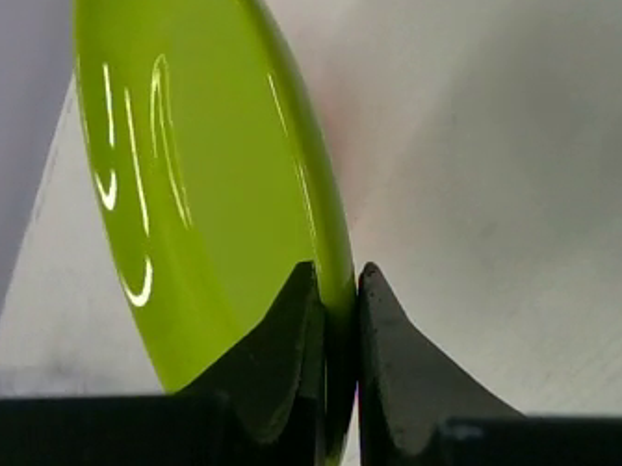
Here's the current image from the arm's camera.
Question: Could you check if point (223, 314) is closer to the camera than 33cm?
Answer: Yes.

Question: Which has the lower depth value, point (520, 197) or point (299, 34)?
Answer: Point (520, 197).

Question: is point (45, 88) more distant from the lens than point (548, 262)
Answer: Yes.

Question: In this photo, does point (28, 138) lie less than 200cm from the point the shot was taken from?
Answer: Yes.

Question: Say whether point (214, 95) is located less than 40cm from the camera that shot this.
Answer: Yes.

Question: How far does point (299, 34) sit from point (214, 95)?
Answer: 20.9cm.

